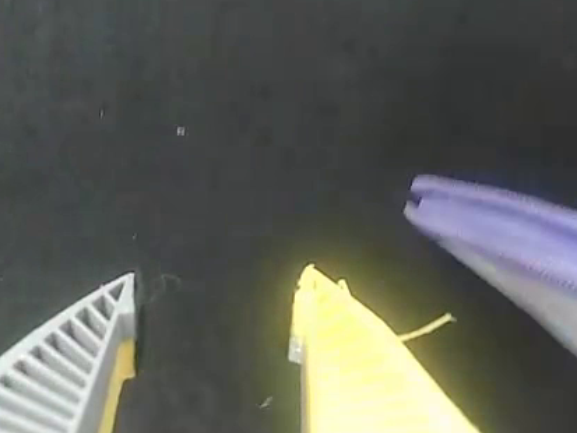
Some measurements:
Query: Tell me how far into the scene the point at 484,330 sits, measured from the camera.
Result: Depth: 300 mm.
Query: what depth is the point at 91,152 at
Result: Its depth is about 318 mm.
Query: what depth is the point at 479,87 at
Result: Close to 329 mm.
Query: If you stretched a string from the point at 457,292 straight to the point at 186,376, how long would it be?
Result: About 132 mm.
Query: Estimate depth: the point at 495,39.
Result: Close to 331 mm.
